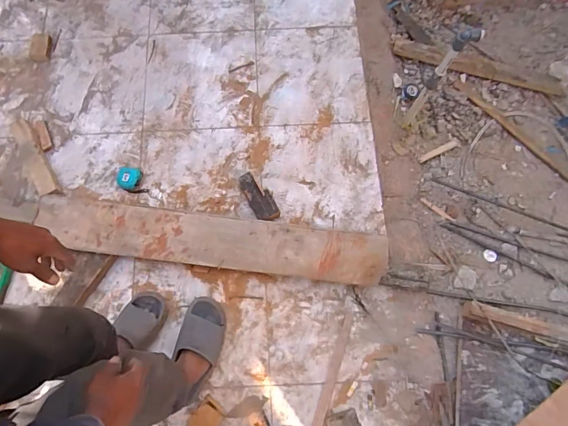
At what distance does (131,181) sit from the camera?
1257 mm

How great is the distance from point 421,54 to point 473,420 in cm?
120.4

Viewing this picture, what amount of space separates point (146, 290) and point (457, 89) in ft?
4.24

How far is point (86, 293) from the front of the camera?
1.18 meters

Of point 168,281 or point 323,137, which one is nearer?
point 168,281

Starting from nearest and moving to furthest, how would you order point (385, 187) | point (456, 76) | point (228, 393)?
point (228, 393) → point (385, 187) → point (456, 76)

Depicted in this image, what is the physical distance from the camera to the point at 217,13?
1.50m

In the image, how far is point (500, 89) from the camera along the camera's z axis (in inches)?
58.39

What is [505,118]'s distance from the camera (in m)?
1.47

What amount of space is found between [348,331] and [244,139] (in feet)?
2.28

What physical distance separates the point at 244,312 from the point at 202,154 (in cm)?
53.2

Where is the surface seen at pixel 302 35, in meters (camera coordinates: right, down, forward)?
(0.068, -0.668, 1.459)

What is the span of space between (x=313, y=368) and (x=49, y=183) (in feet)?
3.27

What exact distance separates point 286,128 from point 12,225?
96.4cm

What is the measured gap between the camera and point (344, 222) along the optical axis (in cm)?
127.5

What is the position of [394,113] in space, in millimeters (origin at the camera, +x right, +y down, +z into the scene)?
(388, -353, 1411)

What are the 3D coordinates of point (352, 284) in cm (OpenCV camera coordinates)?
(20.2, 21.3, 121.6)

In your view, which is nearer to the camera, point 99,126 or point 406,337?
point 406,337

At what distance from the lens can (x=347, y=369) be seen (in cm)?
116.1

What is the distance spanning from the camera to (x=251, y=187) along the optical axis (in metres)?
1.26

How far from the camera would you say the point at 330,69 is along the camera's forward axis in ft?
4.68

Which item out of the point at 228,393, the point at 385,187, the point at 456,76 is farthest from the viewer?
the point at 456,76
